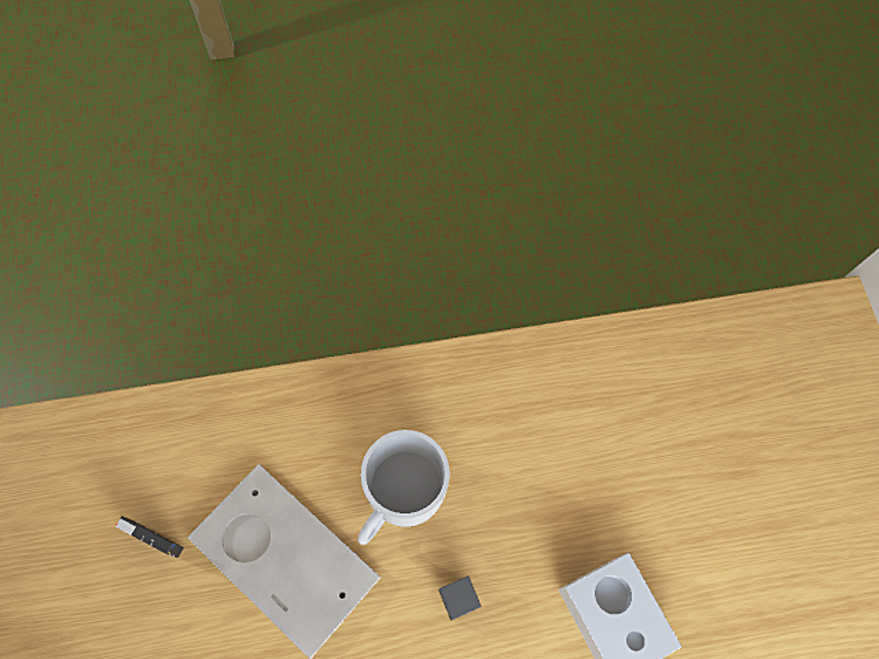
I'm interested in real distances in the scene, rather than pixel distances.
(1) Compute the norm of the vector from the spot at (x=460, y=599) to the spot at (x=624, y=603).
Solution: 6.4 inches.
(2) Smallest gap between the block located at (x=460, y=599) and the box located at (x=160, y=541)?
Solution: 10.4 inches.
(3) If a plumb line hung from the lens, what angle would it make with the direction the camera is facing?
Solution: 21 deg.
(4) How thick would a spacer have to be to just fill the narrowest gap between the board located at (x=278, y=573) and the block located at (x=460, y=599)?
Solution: 2.4 inches.
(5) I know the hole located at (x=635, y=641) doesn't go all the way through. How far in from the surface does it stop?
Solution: 0.4 inches.
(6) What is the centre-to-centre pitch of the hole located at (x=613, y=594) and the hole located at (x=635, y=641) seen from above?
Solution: 1.8 inches.
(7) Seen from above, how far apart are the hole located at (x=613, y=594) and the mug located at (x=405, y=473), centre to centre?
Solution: 9.1 inches.
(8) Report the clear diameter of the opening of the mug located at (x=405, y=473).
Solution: 3.0 inches.
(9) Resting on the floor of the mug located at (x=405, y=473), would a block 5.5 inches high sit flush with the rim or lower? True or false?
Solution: False.
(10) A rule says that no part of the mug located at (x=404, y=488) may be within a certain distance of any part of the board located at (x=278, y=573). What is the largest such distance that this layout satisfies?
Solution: 0.8 inches.
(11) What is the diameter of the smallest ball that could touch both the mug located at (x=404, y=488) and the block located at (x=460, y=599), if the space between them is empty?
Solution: 2.6 inches.
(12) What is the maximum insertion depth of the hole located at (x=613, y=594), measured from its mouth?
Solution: 0.7 inches.
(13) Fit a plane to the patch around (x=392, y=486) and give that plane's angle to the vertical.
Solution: 90 deg.
